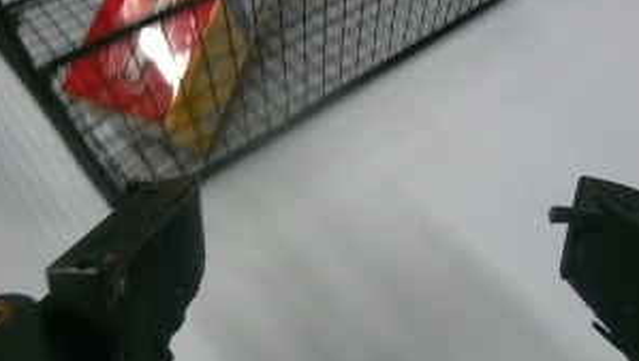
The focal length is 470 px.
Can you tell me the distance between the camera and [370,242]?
228mm

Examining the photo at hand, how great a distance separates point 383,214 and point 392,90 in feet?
0.292

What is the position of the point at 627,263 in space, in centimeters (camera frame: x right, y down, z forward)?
(5.1, 1.4, 7.4)

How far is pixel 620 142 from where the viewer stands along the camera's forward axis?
10.50 inches

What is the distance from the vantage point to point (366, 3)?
1.089ft

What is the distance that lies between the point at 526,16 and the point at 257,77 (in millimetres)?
203

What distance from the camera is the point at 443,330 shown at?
0.668 feet

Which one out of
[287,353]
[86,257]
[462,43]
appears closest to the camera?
[86,257]

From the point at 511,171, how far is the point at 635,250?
190 mm

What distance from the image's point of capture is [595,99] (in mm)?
286

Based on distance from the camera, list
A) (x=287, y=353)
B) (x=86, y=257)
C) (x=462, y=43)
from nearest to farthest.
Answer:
(x=86, y=257), (x=287, y=353), (x=462, y=43)

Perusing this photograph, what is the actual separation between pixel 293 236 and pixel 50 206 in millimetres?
123

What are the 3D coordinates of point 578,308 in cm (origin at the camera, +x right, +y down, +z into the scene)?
(12.0, 5.9, 20.9)

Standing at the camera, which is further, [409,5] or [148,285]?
[409,5]

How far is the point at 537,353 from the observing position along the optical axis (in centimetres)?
19.8

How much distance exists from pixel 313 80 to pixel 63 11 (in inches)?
7.06

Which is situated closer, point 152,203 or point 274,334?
point 152,203

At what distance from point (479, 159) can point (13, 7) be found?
319mm

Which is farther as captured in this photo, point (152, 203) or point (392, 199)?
point (392, 199)

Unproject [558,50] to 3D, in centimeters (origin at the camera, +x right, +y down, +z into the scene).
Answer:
(16.4, -8.9, 31.1)

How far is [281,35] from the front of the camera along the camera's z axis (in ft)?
1.008

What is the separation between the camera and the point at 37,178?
245 mm

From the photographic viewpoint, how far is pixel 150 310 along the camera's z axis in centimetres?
7.2
